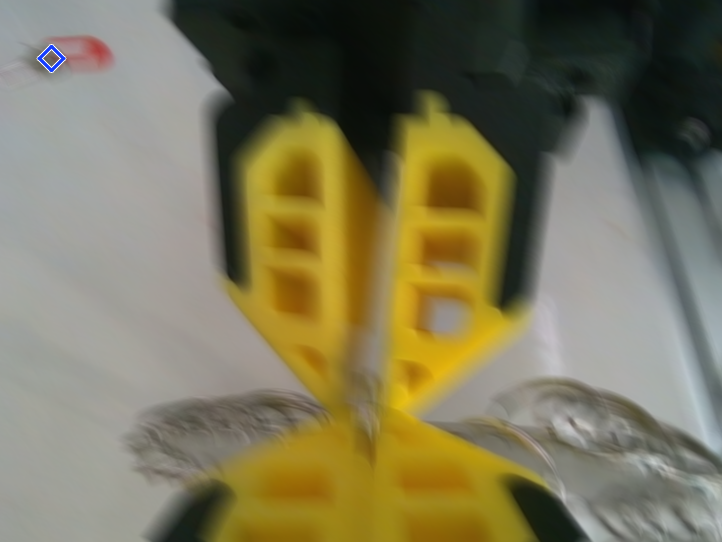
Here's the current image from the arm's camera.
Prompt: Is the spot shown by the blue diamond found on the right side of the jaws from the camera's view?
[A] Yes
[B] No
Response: B

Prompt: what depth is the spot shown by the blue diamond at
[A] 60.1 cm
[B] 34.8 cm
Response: B

